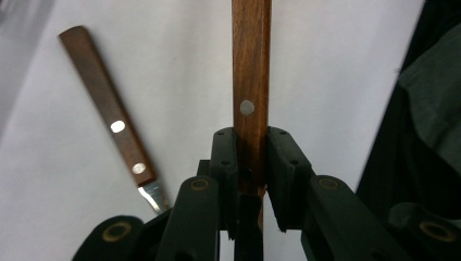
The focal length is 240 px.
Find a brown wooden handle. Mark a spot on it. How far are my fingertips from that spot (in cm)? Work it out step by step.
Where the fingertips would meet: pixel (250, 146), depth ~ 11.4 cm
Brown wooden handle: pixel (75, 38), depth ~ 13.2 cm
Forward = object depth - fingertip depth = 13.2 - 11.4 = 1.8 cm
Right of the fingertips ~ -9.7 cm
Down from the fingertips ~ -5.9 cm
Total distance = sqrt(forward**2 + right**2 + down**2) = sqrt(1.8**2 + (-9.7)**2 + (-5.9)**2) = 11.5 cm
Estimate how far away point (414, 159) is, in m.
0.226
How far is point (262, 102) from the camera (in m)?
0.087
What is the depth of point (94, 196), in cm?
14.3
